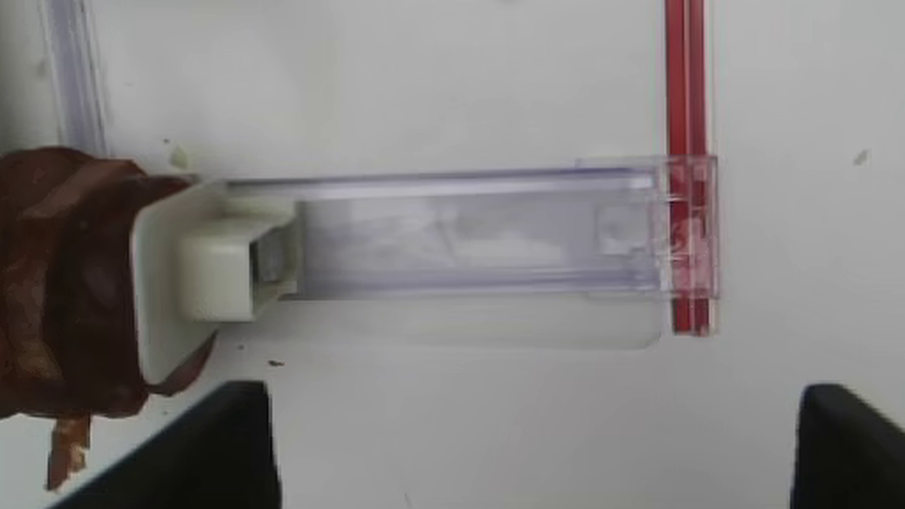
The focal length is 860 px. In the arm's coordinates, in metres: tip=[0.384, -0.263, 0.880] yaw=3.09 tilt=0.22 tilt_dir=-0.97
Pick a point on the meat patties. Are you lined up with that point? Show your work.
Meat patties: at (38, 281)
Spot straight below the gripper: (591, 245)
Gap right in the picture ≈ -0.108 m
Gap up in the picture ≈ 0.005 m, after correcting for the viewing angle (in raw pixels, the point is below the landing spot)
Picture right, in the arm's axes = (cos(yaw), sin(yaw)) = (cos(3.09), sin(3.09)) = (-0.999, 0.052)
Picture up, in the arm's axes = (-sin(yaw), cos(yaw)) = (-0.052, -0.999)
Move = gap right × picture right + gap up × picture up = -0.108 × (-0.999, 0.052) + 0.005 × (-0.052, -0.999) = (0.108, -0.011) m
Target = tip + move = (0.384, -0.263) + (0.108, -0.011) = (0.492, -0.274) m
Distance to move = √(0.108² + (-0.011)²) = 0.109 m
Lined up (within 0.02 m)? 0.109 ≥ 0.02, so no
